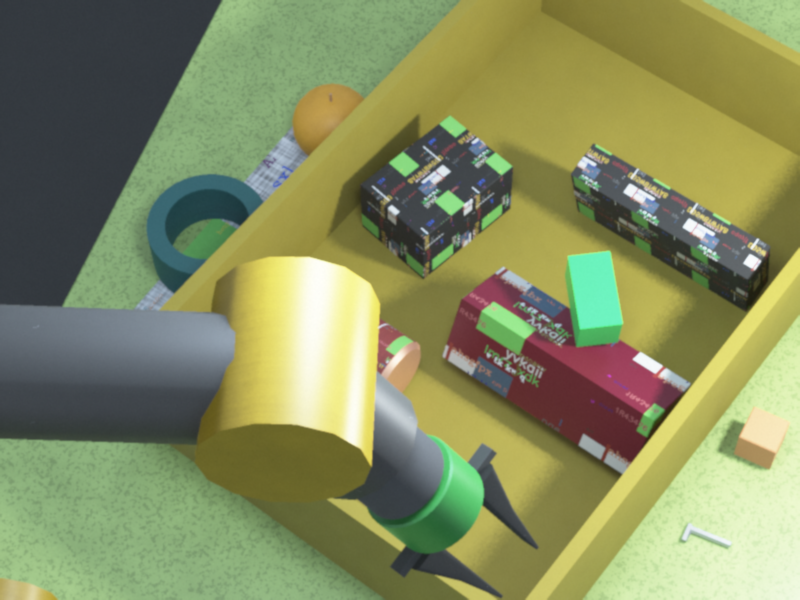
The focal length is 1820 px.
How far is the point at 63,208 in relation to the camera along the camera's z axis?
97.87 inches

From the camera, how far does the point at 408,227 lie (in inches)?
62.93

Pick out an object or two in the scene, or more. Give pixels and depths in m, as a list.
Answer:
- box (559, 373): 1.505 m
- hex key (703, 534): 1.507 m

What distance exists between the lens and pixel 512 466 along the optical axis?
5.070 ft

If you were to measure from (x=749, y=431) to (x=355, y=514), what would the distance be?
1.171 ft

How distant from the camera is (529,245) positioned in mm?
1664

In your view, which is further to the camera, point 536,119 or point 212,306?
point 536,119

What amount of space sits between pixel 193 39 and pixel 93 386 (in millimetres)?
1791

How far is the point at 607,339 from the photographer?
4.952 feet

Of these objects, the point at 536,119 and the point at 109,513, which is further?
the point at 536,119

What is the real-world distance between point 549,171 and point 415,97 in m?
0.148

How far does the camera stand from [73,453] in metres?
1.561

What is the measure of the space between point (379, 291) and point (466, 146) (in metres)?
0.153

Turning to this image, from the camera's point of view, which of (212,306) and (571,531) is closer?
(212,306)

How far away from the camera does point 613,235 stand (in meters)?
1.669

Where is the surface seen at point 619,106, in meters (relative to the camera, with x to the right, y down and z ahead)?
(0.211, -0.186, 1.747)

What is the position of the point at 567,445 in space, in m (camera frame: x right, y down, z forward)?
(0.143, 0.124, 1.555)

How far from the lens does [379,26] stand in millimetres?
1808
